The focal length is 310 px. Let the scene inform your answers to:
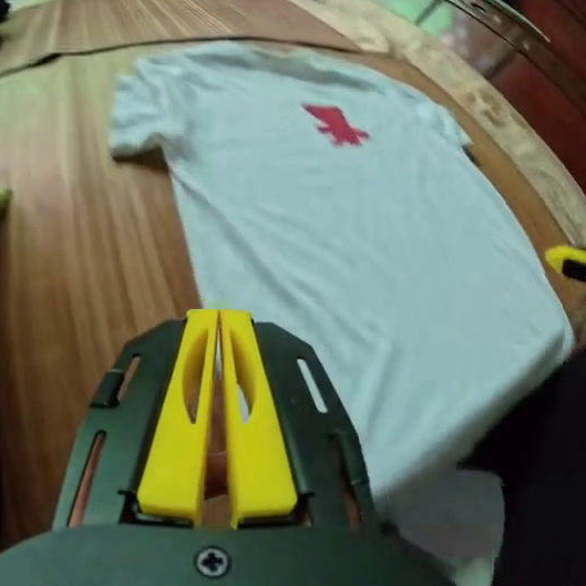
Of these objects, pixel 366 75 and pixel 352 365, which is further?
pixel 366 75

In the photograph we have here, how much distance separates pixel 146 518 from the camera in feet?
0.17

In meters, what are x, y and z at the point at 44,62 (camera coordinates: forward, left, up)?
(0.405, 0.469, 0.507)

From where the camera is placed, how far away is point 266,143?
1.417ft

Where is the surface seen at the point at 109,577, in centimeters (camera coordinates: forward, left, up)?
(3.2, 2.8, -4.9)

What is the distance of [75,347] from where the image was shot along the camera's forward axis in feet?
0.76

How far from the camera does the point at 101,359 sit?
9.27 inches

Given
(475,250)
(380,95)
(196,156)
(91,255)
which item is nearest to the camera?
(91,255)

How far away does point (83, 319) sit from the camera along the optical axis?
244 mm

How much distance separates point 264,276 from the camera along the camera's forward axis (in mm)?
327

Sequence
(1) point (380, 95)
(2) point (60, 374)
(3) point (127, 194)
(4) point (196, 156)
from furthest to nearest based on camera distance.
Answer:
(1) point (380, 95) > (4) point (196, 156) > (3) point (127, 194) > (2) point (60, 374)

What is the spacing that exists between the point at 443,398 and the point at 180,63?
68.2 cm

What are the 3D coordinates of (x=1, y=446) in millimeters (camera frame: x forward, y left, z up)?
(166, 246, -134)

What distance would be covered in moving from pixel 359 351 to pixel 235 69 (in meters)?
0.56

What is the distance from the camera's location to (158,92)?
1.369ft

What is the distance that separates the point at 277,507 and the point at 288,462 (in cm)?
1.2

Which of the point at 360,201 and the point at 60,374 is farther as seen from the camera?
the point at 360,201

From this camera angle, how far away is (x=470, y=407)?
346mm

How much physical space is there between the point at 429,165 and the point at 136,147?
0.51 meters

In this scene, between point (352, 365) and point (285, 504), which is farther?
point (352, 365)

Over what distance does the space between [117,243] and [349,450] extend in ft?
1.01

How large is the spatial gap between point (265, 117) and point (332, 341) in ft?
1.21

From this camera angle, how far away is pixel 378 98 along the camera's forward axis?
0.64 meters
